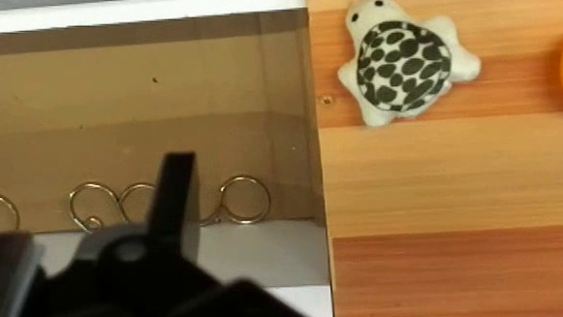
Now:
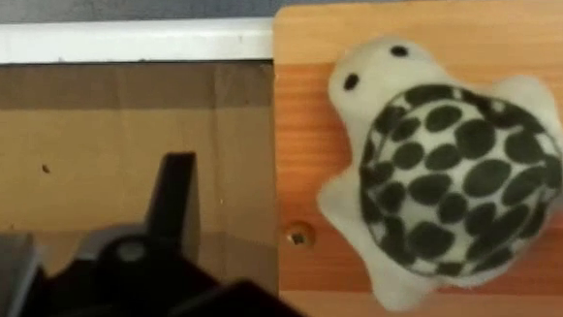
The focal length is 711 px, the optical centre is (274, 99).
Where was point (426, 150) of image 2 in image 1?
[385, 53]
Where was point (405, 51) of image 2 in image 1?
[382, 3]
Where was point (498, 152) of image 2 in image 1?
[418, 55]
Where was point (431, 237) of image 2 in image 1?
[386, 93]
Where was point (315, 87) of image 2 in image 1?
[336, 22]
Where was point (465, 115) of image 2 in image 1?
[406, 36]
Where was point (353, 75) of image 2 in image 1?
[356, 14]
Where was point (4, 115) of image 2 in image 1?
[124, 48]
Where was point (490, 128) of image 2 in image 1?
[417, 43]
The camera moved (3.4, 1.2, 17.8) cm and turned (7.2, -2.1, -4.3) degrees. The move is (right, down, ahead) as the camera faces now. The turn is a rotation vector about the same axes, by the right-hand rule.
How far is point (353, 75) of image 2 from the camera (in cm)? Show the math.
Same point in image 1: (356, 14)
Lens distortion: small
With the camera's turn undone = (356, 14) rotated by (-7.2, 2.1, 4.3) degrees = (385, 111)
Parallax in y = 111 − 75 = 36 px
Pixels from centre = 111 − 99 = 12 px
Depth = (focal length × move down − pixels from centre × move ahead) ÷ parallax = (711 × 1.2 − 12 × 17.8) ÷ 36 = (853.2 − 213.6) ÷ 36 = 639.6 ÷ 36 = 17.8 cm
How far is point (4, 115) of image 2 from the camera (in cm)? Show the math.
Same point in image 1: (124, 48)
Lens distortion: small
With the camera's turn undone = (124, 48) rotated by (-7.2, 2.1, 4.3) degrees = (152, 127)
Parallax in x = 152 − 4 = 148 px
Pixels from centre = 152 − 274 = -122 px
Depth = (focal length × move right − pixels from centre × move ahead) ÷ parallax = (711 × 3.4 − (-122) × 17.8) ÷ 148 = (2417.4 − (-2171.6)) ÷ 148 = 4589 ÷ 148 = 31.0 cm
